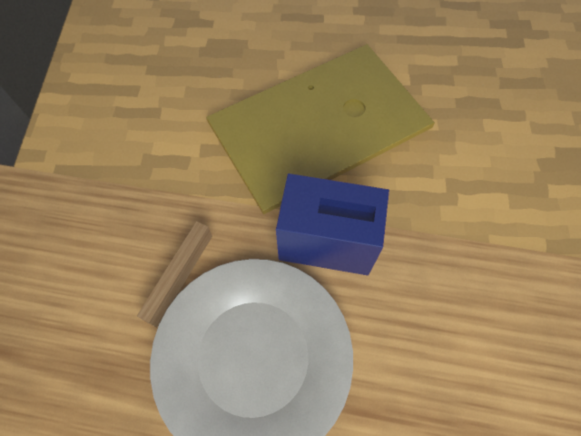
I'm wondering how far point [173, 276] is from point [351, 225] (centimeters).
14.8 centimetres

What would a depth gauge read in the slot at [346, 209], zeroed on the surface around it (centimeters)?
1.1 centimetres

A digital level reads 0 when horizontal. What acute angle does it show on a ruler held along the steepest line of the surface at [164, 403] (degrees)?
12 deg

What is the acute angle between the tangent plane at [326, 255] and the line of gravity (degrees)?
0 deg

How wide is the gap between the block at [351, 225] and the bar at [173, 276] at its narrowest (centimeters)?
6.2 centimetres

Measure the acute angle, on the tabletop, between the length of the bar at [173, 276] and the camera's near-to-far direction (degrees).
27 deg

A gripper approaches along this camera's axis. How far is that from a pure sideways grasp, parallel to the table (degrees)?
66 deg

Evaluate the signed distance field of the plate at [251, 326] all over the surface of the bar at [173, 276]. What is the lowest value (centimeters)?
0.5 centimetres

